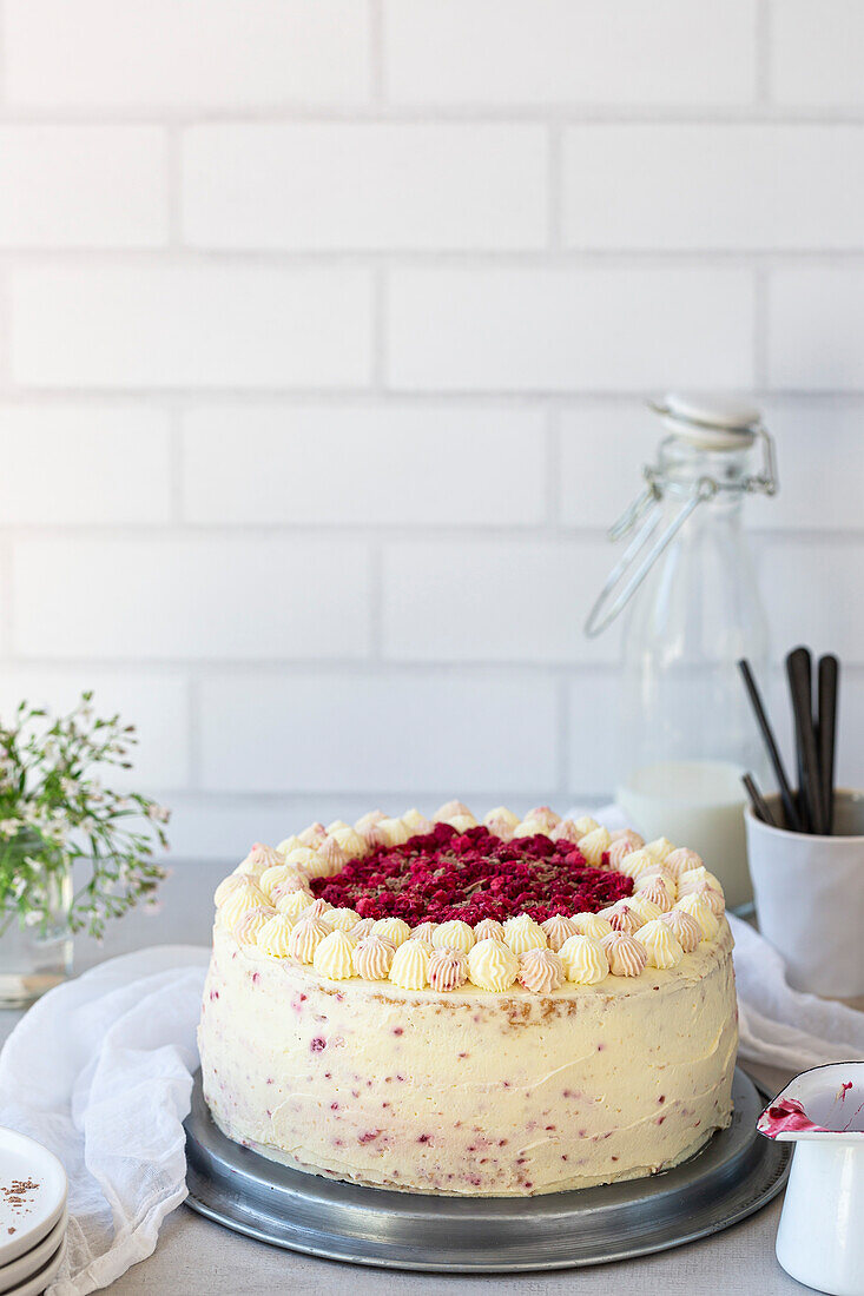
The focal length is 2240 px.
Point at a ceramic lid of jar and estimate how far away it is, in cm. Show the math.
Location: (710, 418)
Endpoints: (652, 407), (757, 428)
Apparent span = sqrt((757 - 652)^2 + (428 - 407)^2) = 107 px
Physical span ≈ 5.7 cm
Depth = focal length * physical span / apparent span = 2240 * 5.7 / 107 = 119.3 cm
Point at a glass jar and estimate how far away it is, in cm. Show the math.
Location: (692, 634)
Endpoints: (696, 401), (731, 906)
Apparent span = sqrt((731 - 696)^2 + (906 - 401)^2) = 506 px
Physical span ≈ 28.2 cm
Depth = focal length * physical span / apparent span = 2240 * 28.2 / 506 = 124.8 cm
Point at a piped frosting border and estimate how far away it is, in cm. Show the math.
Location: (487, 945)
Endpoints: (218, 906), (720, 914)
Apparent span = sqrt((720 - 218)^2 + (914 - 906)^2) = 502 px
Physical span ≈ 21.3 cm
Depth = focal length * physical span / apparent span = 2240 * 21.3 / 502 = 95.0 cm
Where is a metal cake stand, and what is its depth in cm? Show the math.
Location: (487, 1220)
Endpoints: (196, 1209), (783, 1183)
Apparent span = sqrt((783 - 196)^2 + (1209 - 1183)^2) = 588 px
Physical span ≈ 23.9 cm
Depth = focal length * physical span / apparent span = 2240 * 23.9 / 588 = 91.0 cm
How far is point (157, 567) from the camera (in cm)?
135.8
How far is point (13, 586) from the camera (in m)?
1.365
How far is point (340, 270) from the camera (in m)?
1.320
